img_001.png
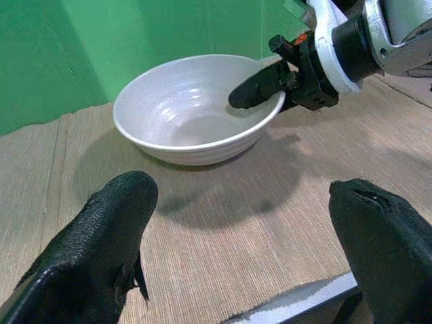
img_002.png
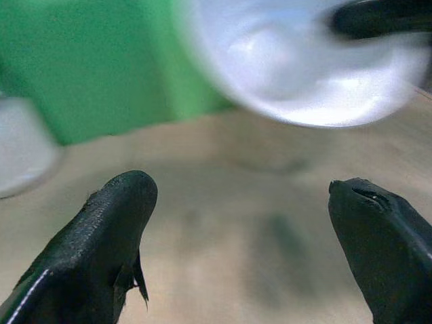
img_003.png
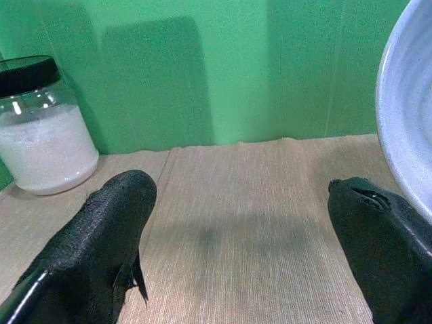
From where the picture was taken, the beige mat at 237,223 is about 0.285 m away.
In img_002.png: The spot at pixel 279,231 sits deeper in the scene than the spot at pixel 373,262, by 0.177 m.
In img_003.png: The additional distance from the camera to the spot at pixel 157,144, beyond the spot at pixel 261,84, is 0.057 m.
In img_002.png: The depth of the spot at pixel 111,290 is 0.069 m.
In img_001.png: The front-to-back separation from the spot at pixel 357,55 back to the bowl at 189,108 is 0.143 m.
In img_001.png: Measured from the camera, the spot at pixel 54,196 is 0.289 m away.
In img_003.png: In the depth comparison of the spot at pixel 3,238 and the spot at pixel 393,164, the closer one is the spot at pixel 393,164.
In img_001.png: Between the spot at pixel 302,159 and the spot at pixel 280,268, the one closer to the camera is the spot at pixel 280,268.
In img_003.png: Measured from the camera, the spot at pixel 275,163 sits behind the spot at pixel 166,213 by 0.052 m.
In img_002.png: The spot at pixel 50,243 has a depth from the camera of 0.064 m.
